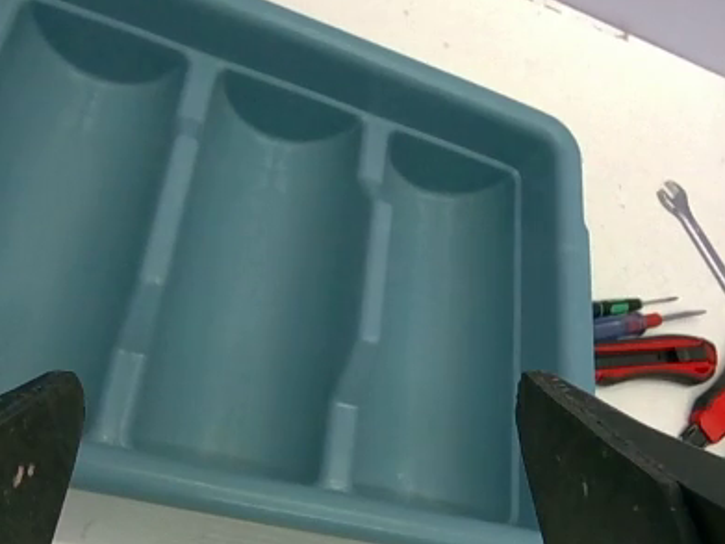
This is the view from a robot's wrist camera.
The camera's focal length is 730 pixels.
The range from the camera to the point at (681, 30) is 74.4 centimetres.
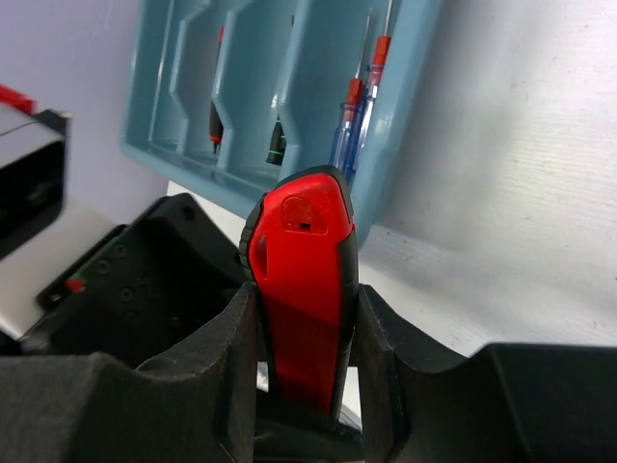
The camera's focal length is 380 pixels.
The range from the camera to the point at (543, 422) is 3.3 centimetres.
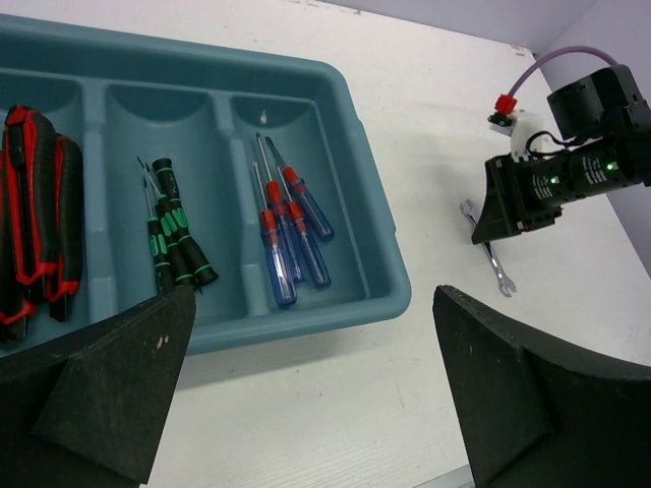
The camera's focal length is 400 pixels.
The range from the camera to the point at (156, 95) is 40.1 centimetres.
